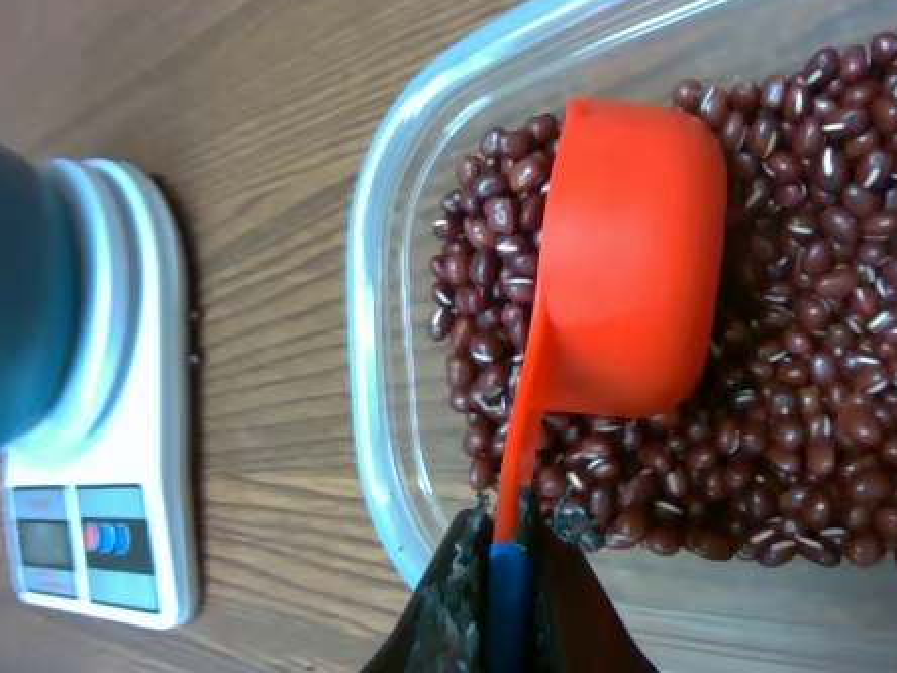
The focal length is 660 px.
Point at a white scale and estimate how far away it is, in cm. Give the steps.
Position in the image: (100, 463)
Edge pixels: (88, 161), (102, 618)
Apparent size = √((102 - 88)² + (618 - 161)²) = 457 px
Actual size ≈ 21.1 cm
Depth = focal length × actual size / apparent size = 660 × 21.1 / 457 = 30.5 cm
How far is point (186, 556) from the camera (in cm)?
27.8
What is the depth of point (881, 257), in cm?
12.0
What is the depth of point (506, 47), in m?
0.120
